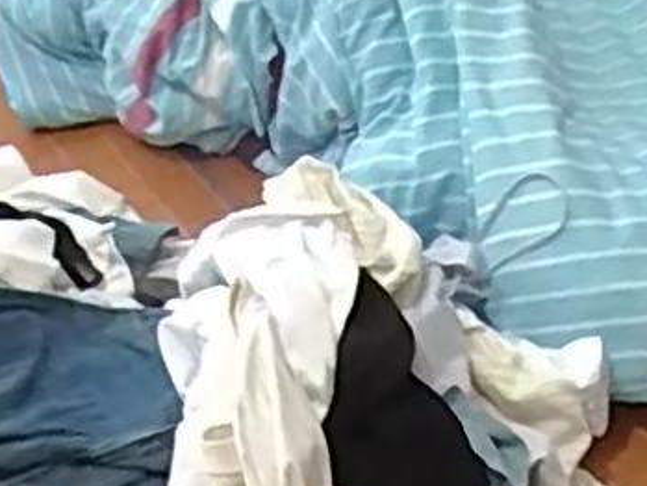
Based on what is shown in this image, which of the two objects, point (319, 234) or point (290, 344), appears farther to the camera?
point (319, 234)

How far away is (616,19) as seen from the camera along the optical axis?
129.1 cm

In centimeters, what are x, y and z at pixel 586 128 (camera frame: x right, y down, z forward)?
(27.2, -11.8, 114.1)

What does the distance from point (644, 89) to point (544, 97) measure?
0.160m

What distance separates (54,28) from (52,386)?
2.529 ft

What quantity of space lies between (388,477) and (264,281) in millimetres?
203

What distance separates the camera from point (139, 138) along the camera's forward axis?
1.604 metres

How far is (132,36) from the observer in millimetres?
1518

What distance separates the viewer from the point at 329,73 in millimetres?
1350

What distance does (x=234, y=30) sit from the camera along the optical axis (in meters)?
1.433

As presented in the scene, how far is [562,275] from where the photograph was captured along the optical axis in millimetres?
1055

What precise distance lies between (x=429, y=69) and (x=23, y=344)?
20.57 inches

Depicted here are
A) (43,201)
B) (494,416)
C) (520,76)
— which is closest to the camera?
(494,416)

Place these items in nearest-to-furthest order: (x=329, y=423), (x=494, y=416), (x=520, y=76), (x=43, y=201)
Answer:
(x=329, y=423) < (x=494, y=416) < (x=520, y=76) < (x=43, y=201)

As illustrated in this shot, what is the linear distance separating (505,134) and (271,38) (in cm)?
41.6

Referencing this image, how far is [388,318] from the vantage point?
3.148 ft

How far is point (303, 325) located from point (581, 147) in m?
0.356

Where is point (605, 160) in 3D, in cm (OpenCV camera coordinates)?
(28.2, -8.3, 110.4)

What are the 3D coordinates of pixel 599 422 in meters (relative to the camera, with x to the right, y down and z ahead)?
(0.255, 0.165, 1.017)

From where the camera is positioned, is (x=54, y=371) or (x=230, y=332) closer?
(x=230, y=332)

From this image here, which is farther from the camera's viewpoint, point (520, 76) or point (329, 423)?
point (520, 76)

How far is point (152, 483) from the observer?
970mm

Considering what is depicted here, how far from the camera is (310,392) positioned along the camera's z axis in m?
0.920
